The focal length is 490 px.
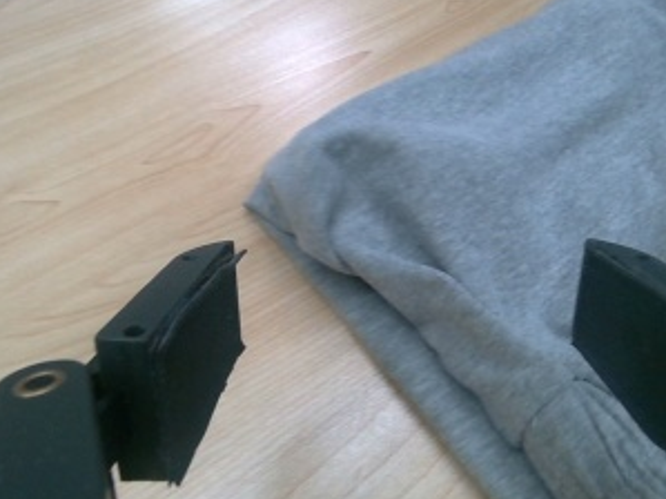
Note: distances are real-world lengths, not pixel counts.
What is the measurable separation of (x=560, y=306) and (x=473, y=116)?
0.072 m

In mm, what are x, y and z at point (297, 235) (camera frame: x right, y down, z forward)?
(-11, -5, 159)

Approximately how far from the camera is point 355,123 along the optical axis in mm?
157

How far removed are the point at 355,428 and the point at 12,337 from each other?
12.3 cm

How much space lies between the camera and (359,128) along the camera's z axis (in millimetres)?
150

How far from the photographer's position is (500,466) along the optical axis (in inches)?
4.87

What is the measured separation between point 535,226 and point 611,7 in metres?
0.098

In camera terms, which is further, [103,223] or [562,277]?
[103,223]

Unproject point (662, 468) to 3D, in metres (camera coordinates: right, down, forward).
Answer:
(0.065, 0.043, 0.092)

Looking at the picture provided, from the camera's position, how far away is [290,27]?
27.8 cm

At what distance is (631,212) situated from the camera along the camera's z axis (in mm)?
152

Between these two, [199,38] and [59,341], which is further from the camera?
[199,38]

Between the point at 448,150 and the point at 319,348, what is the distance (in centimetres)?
7.8

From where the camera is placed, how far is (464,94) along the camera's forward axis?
171 mm

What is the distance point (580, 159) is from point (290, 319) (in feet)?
0.377

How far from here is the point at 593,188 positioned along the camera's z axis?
158mm

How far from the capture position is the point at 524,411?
11.2 cm

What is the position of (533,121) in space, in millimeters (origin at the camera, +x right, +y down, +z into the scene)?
(69, -44, 161)

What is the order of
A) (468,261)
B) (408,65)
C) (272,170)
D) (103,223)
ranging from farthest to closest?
(408,65)
(103,223)
(272,170)
(468,261)

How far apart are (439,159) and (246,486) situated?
111 mm

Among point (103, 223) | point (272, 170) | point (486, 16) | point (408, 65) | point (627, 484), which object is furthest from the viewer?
point (486, 16)

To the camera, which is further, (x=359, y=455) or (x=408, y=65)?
(x=408, y=65)

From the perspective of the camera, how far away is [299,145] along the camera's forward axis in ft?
0.520
